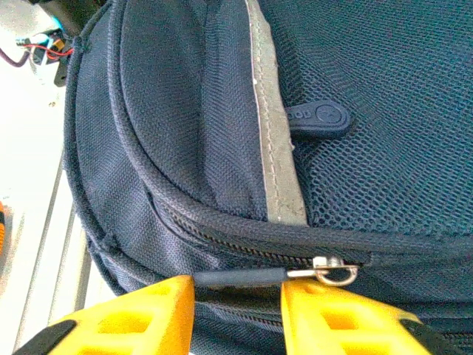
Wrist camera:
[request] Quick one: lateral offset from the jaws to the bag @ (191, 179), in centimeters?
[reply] Close to 1.4 centimeters left.
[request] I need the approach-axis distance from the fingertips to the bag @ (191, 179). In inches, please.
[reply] That'd be 0.4 inches.
